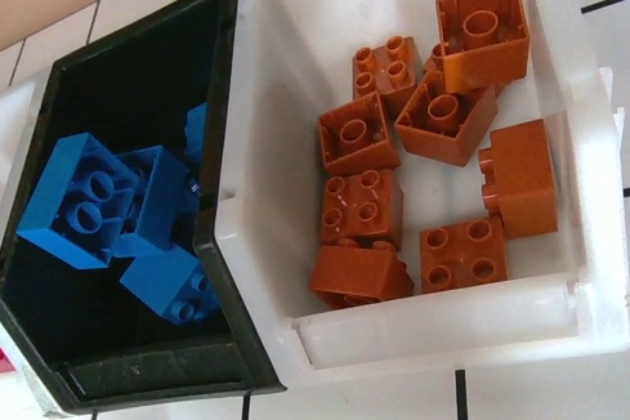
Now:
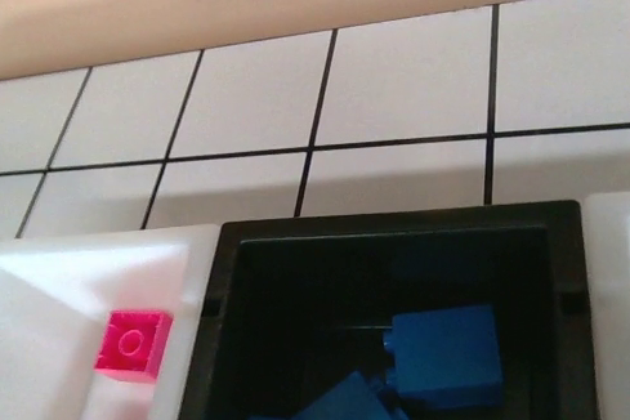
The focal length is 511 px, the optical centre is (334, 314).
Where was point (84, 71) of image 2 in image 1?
[20, 42]
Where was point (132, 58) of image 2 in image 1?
[54, 22]
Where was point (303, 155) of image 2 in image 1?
hidden
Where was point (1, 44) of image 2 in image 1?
out of view
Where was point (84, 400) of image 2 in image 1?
hidden
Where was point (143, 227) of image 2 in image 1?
hidden
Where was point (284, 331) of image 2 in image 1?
[121, 140]
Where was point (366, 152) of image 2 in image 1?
hidden
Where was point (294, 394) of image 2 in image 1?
hidden
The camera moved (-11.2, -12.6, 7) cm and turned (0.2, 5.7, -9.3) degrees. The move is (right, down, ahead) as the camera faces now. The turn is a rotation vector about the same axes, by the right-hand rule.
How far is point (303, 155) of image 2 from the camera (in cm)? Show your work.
In image 1: hidden, so can't triangulate
Depth by eye ≈ 29.3 cm
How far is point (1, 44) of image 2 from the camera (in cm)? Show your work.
In image 1: out of view, so can't triangulate
Depth by eye ≈ 39.5 cm
